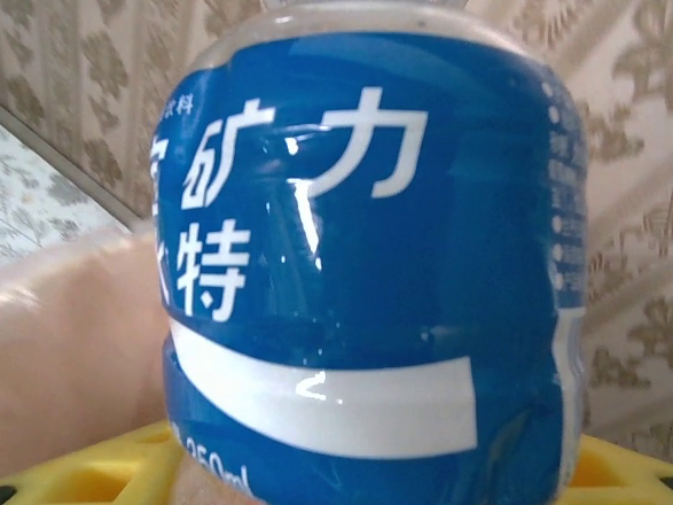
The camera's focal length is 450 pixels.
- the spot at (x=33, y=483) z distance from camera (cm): 6.2
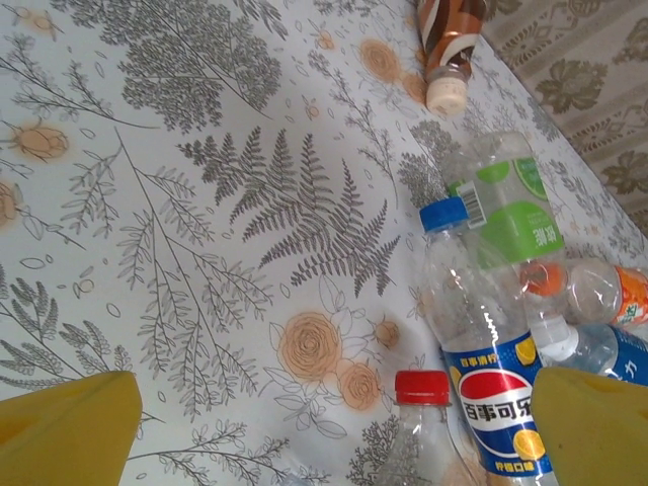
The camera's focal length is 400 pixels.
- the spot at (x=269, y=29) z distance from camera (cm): 27.6
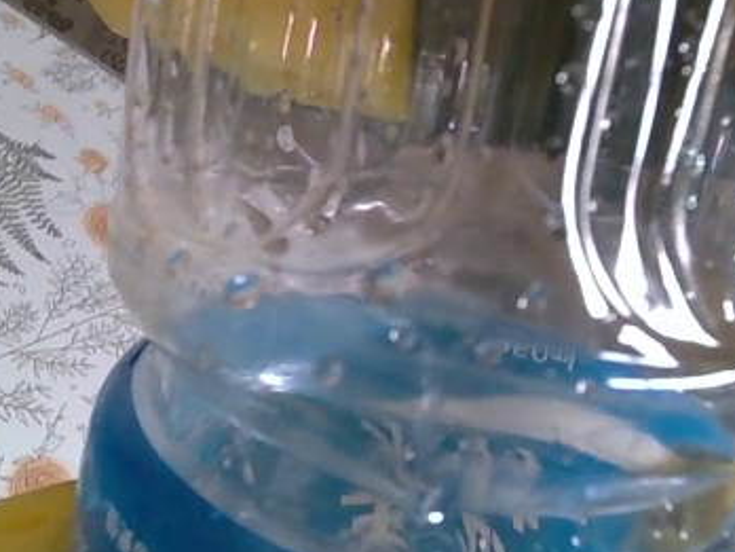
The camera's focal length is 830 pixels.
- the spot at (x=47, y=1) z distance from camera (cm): 65.1
